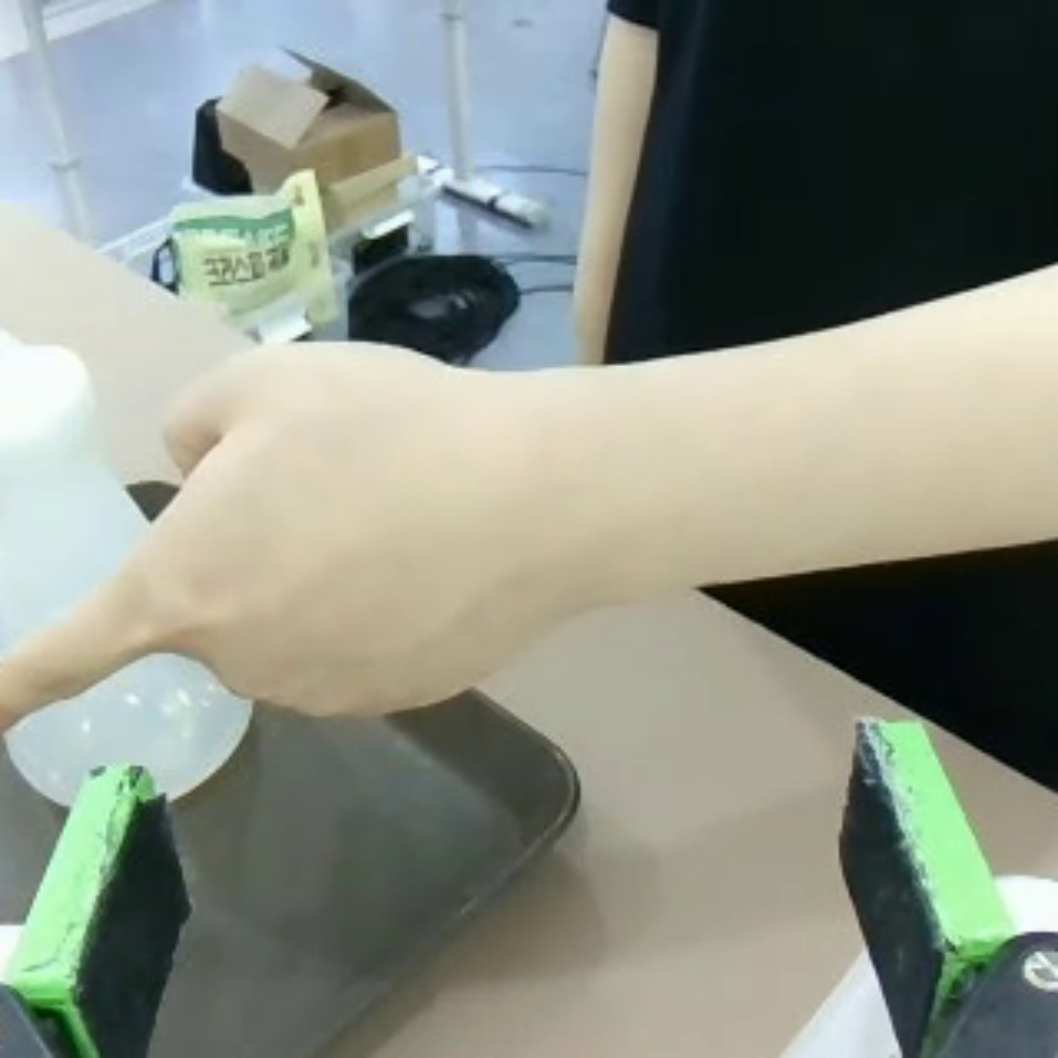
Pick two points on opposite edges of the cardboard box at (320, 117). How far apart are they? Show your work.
True size ≈ 32.4 cm
Edges: (225, 142), (382, 102)
Size in the image = sqrt((382 - 225)^2 + (142 - 102)^2) = 162 px
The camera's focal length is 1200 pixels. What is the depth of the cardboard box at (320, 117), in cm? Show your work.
Depth = focal length * true size / size in the image = 1200 * 32.4 / 162 = 240.0 cm
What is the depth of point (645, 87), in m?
0.541
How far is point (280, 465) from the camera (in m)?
0.243
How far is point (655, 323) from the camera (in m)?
0.526
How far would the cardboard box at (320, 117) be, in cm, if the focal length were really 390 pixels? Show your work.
Depth = focal length * true size / size in the image = 390 * 32.4 / 162 = 78.0 cm
